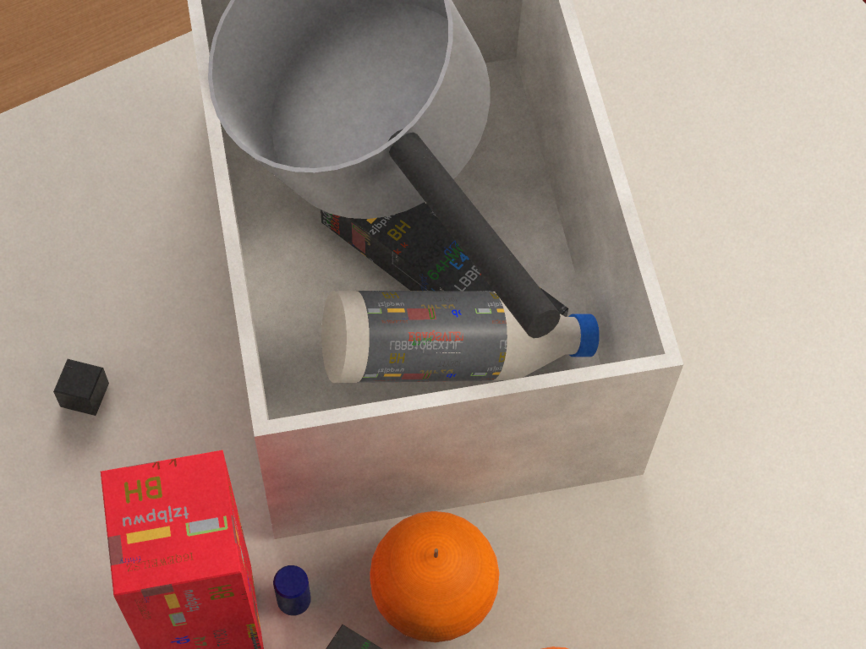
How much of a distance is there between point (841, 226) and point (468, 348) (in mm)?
348

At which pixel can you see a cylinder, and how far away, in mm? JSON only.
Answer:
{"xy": [292, 590], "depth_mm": 984}

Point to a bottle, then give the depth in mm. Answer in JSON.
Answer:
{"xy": [440, 337], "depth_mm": 992}

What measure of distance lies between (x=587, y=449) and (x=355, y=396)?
0.589 feet

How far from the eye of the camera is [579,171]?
3.521 ft

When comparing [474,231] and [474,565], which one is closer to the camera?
[474,231]

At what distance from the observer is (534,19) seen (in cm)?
114.3

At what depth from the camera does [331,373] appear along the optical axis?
100.4cm

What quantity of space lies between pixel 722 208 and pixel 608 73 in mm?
151

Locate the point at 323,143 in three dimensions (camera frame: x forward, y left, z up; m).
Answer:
(1.075, 0.077, 0.128)

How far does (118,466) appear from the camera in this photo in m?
1.06

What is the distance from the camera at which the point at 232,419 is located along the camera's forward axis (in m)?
1.08

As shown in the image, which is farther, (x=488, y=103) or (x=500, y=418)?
(x=488, y=103)

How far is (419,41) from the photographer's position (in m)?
1.07

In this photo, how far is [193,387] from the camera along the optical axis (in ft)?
3.59

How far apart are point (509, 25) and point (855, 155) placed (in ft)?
0.95

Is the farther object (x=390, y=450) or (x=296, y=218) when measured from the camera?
(x=296, y=218)

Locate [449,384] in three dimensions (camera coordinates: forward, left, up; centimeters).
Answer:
(109.6, -1.2, -4.3)

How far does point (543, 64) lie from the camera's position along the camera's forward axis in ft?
3.73
